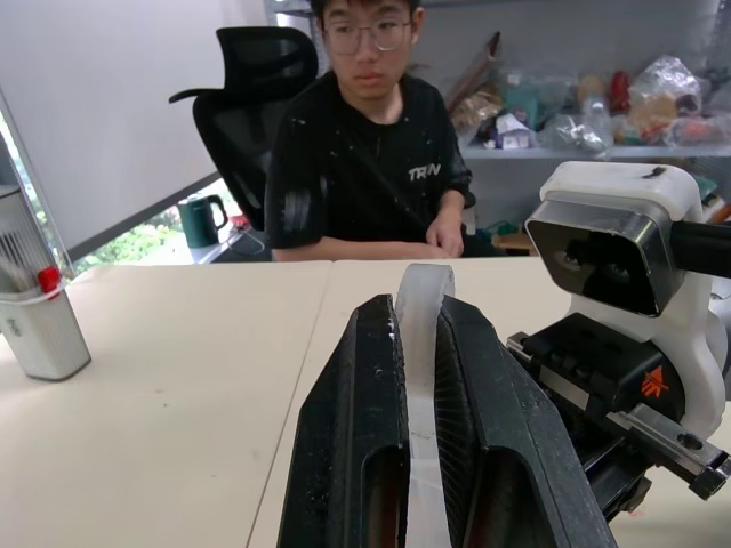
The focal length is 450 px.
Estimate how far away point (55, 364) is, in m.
0.425
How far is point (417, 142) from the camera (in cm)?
91.4
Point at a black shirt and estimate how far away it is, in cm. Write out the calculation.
Position in the image: (366, 161)
Opposite edges: (271, 162), (458, 153)
Size in the image = √((458 - 271)² + (162 - 153)²) = 187 px
Real size ≈ 39.9 cm
Distance from the camera = focal length × real size / size in the image = 450 × 39.9 / 187 = 96.0 cm
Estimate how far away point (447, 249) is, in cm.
87.3
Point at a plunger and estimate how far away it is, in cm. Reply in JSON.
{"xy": [420, 309], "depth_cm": 9.5}
